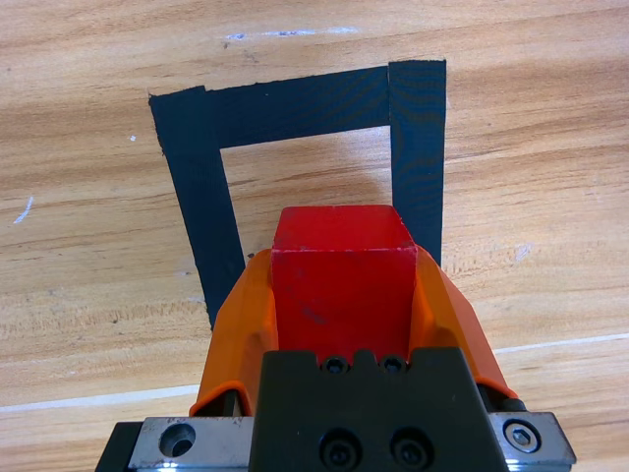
the spot at pixel (538, 407) depth estimate (m) = 0.20
camera distance difference the spot at pixel (152, 399) vs the spot at pixel (63, 26) (m) = 0.07
the spot at pixel (555, 190) to the spot at pixel (258, 280) depth separation (m) = 0.03
